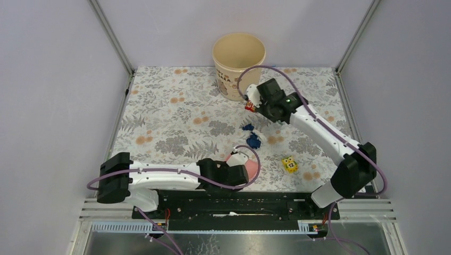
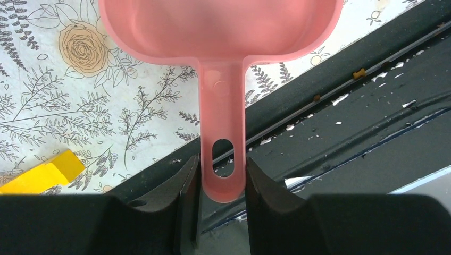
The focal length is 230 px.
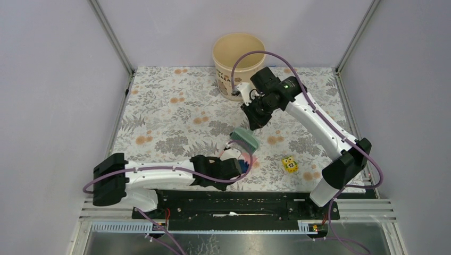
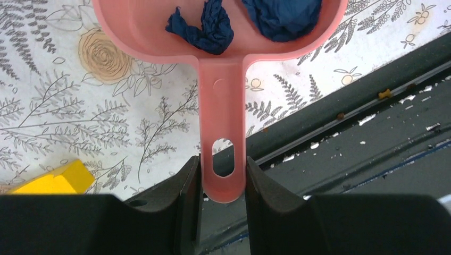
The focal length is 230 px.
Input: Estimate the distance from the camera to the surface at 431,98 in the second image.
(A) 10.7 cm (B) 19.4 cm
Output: B
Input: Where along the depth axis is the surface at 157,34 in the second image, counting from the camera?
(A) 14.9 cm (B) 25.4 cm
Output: A
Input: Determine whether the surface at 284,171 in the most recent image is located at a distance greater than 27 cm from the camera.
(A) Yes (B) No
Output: B
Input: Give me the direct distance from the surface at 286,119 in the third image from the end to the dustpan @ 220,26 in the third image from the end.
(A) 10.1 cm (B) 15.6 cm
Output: A
